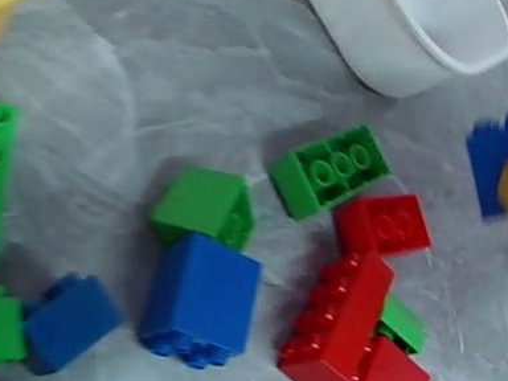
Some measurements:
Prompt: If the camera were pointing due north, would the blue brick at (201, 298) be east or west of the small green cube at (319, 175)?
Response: West

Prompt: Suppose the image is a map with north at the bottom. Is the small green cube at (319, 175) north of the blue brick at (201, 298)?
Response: No

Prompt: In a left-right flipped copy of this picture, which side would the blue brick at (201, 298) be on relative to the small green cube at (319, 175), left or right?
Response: Right

